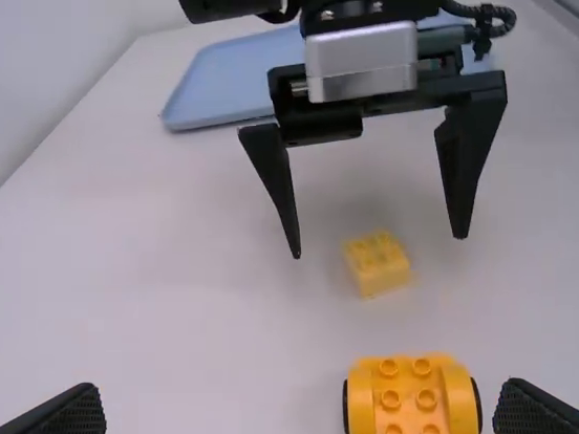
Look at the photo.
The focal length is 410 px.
Could you tell me the width of the light yellow block near (379, 264)? Round it. Use a full sentence.

The estimated width of the light yellow block near (379, 264) is 0.04 m.

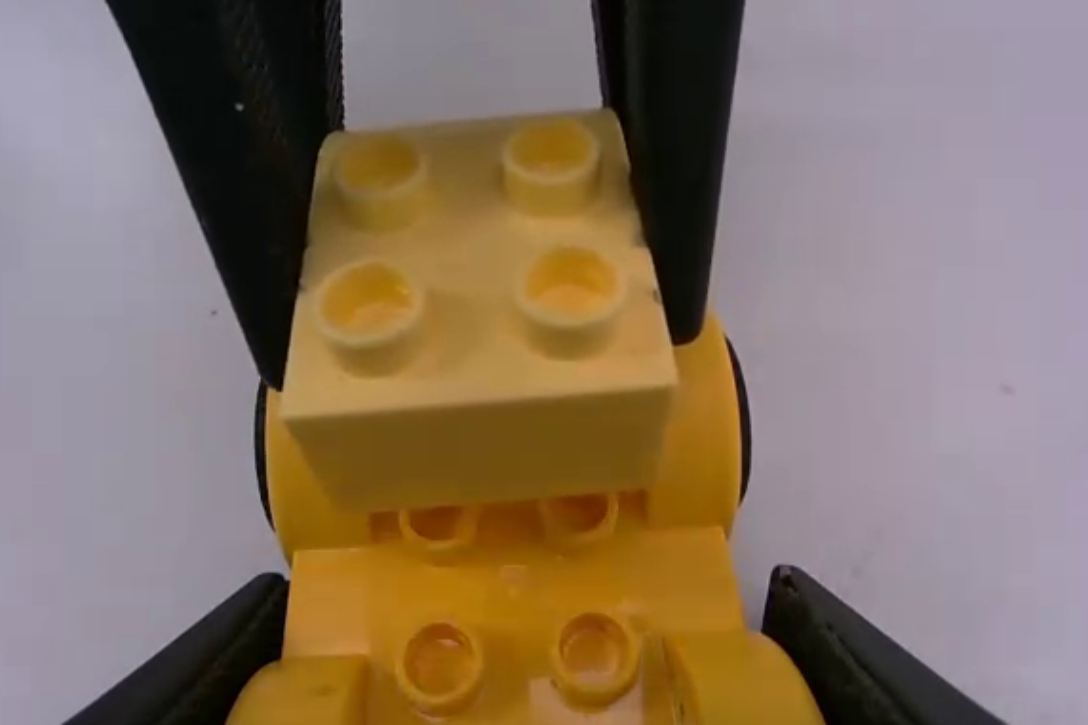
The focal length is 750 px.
Could you tell me the width of the yellow block near (478, 358)? Round it. Use a full sentence.

The estimated width of the yellow block near (478, 358) is 0.03 m.

